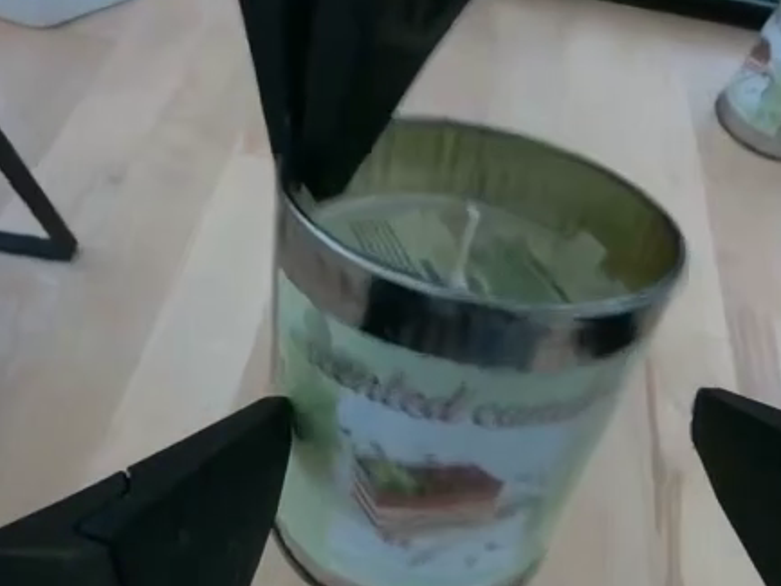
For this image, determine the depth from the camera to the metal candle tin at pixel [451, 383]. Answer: 8.8 centimetres
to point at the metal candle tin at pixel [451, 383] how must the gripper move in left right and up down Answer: left: 0.7 centimetres, up: 1.5 centimetres
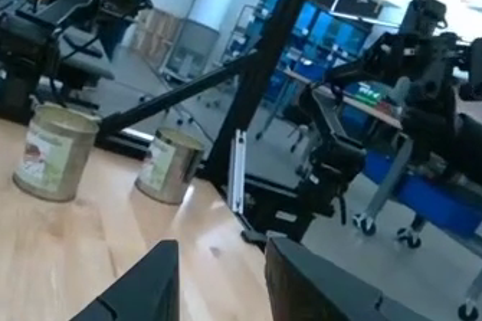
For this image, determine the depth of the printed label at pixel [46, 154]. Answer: 50.9 centimetres
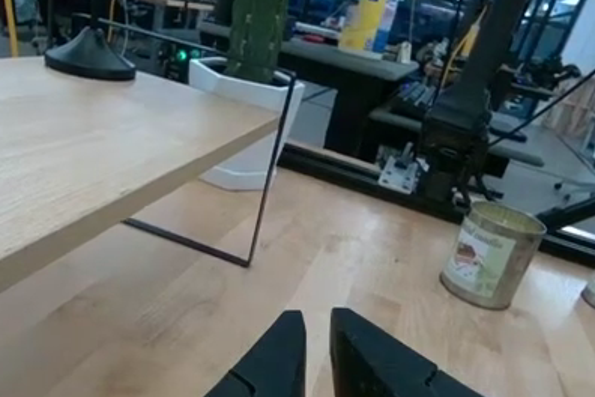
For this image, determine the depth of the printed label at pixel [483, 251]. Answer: 47.5 centimetres
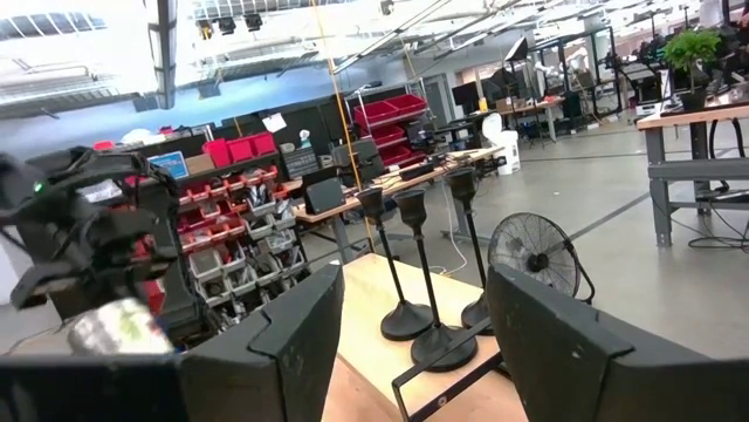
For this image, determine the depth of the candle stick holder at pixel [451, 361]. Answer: 36.0 centimetres
